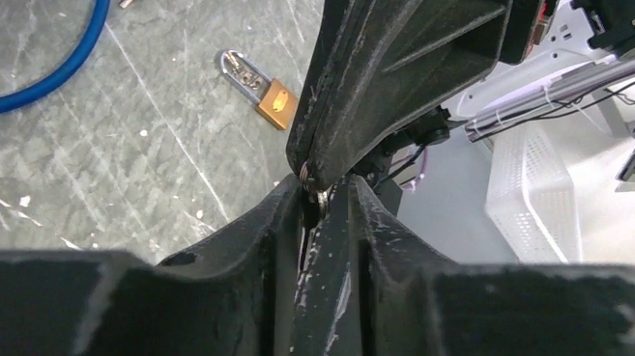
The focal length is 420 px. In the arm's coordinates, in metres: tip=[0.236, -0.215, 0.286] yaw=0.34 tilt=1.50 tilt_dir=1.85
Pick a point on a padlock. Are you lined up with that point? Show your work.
Padlock: pixel (262, 89)
Where the gripper would land, going straight down: (90, 299)
Offset right in the picture ≈ 0.117 m
Offset up in the picture ≈ 0.273 m
Picture right, in the arm's axes = (cos(yaw), sin(yaw)) = (cos(0.34), sin(0.34)) = (0.943, 0.333)
Picture up, in the arm's axes = (-sin(yaw), cos(yaw)) = (-0.333, 0.943)
Move = offset right × picture right + offset up × picture up = 0.117 × (0.943, 0.333) + 0.273 × (-0.333, 0.943) = (0.019, 0.296) m
Target = tip + move = (0.236, -0.215) + (0.019, 0.296) = (0.255, 0.081) m
Length of the move = √(0.019² + 0.296²) = 0.297 m
Lined up (within 0.02 m)? 0.297 ≥ 0.02, so no
